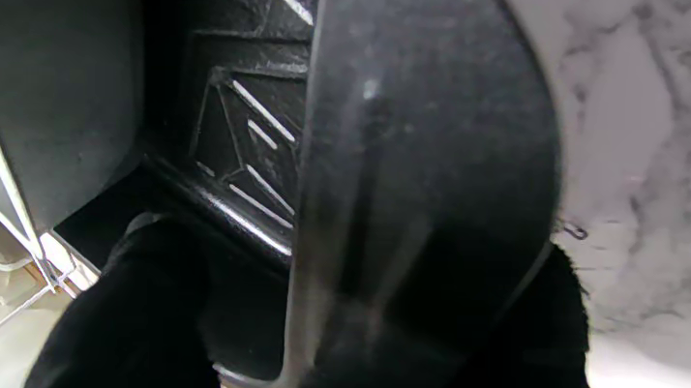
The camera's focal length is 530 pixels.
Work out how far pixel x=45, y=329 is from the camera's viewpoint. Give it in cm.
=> Roughly 77.5 cm.
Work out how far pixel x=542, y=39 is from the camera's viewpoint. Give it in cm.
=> Roughly 11.4 cm.
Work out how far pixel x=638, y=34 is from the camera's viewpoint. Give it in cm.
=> Roughly 10.4 cm.
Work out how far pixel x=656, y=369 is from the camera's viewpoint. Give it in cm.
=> Roughly 14.7 cm.
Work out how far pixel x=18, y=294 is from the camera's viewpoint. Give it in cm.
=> Roughly 80.7 cm.
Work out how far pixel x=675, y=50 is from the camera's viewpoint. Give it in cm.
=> Roughly 10.2 cm.
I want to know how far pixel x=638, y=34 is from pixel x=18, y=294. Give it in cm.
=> Roughly 93.7 cm.
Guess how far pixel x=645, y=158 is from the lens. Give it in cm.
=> Roughly 11.6 cm.
